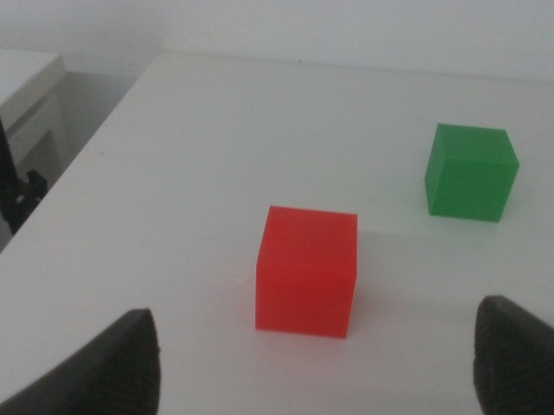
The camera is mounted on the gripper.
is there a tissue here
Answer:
no
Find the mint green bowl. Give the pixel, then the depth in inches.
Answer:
There isn't a mint green bowl in this view.
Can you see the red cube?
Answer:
yes
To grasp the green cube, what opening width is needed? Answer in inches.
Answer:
around 2.4 inches
